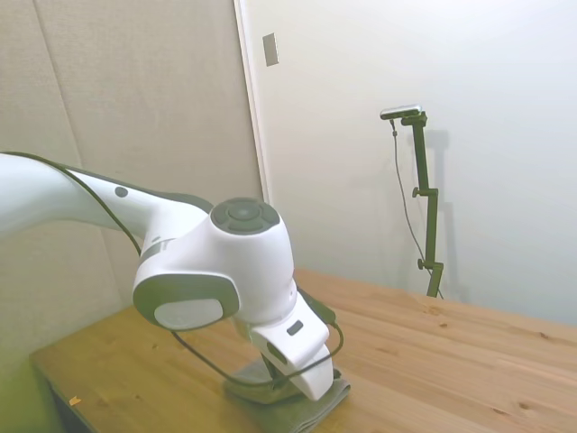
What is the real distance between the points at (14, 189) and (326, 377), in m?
0.390
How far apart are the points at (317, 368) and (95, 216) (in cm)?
31.9
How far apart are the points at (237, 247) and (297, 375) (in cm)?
20.8
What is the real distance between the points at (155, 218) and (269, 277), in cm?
16.7
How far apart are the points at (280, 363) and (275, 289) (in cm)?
14.3
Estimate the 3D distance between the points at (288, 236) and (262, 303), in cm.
8.3
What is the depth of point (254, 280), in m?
0.374
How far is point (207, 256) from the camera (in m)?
0.358
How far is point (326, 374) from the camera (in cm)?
43.9
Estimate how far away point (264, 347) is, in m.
0.495
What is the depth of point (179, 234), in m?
0.400
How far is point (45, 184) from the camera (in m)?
0.356
